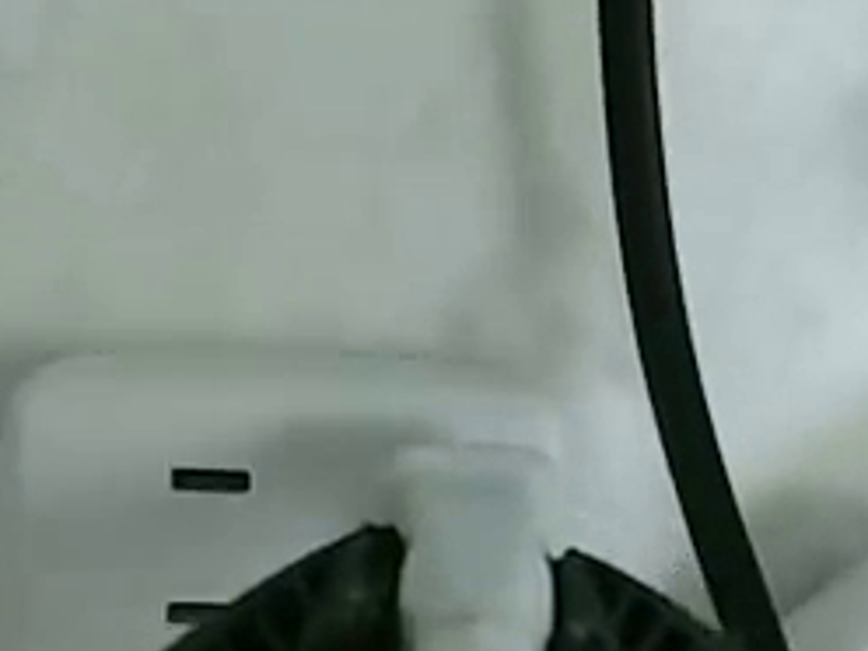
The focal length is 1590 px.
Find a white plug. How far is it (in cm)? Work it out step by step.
Location: (467, 530)
Endpoints: (405, 632), (549, 630)
Size in pixels = √((549 - 405)² + (632 - 630)²) = 144 px
Physical size ≈ 1.1 cm
Distance = focal length × physical size / size in pixels = 1590 × 1.1 / 144 = 12.1 cm
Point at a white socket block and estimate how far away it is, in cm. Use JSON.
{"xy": [141, 460], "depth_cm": 15.0}
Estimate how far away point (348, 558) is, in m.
0.130
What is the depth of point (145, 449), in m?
0.150
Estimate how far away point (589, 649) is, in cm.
12.2
